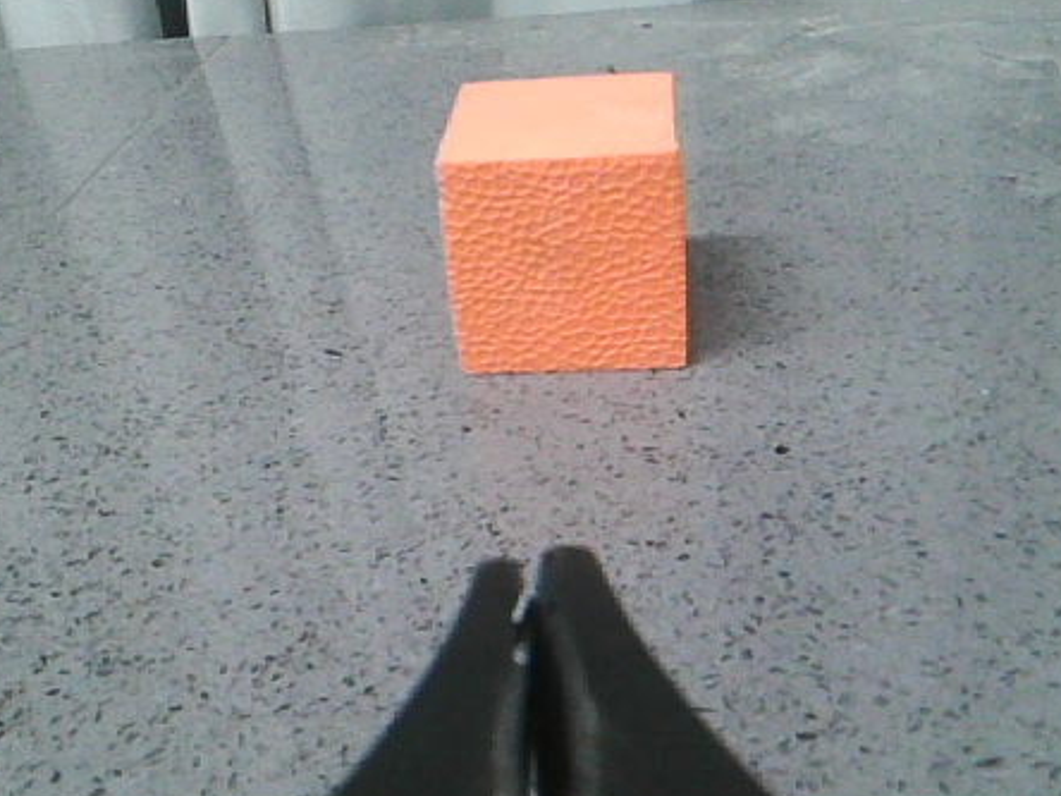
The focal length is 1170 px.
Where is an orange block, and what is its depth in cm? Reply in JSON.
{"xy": [562, 182], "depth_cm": 27.7}
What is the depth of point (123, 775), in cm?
20.0
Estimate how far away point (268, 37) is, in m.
0.631
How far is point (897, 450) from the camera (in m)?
0.264
